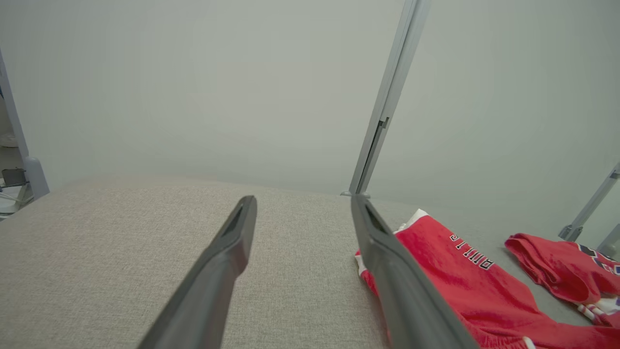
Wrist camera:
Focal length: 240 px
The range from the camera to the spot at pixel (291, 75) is 24.7 inches.
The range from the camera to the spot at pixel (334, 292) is 10.2 inches.
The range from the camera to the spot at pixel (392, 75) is 25.9 inches.
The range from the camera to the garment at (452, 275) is 11.1 inches.
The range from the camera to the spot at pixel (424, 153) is 30.7 inches.
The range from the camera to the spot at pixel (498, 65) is 26.3 inches.
